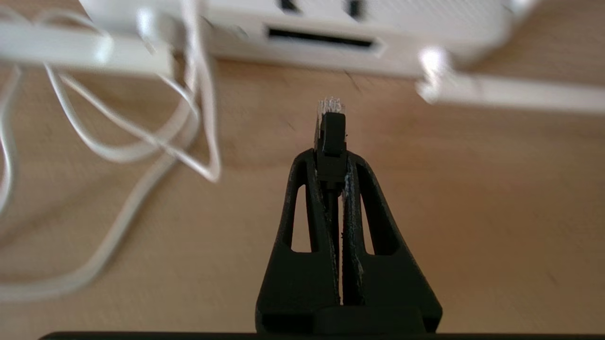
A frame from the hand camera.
[INFO] the surface at (397, 251) vs the surface at (104, 291) closest: the surface at (397, 251)
[INFO] the surface at (485, 168) vs the surface at (85, 230) closest: the surface at (85, 230)
[INFO] the surface at (242, 157) vs the surface at (425, 140) closest: the surface at (242, 157)
[INFO] camera depth of the surface at (321, 176): 4.4 inches
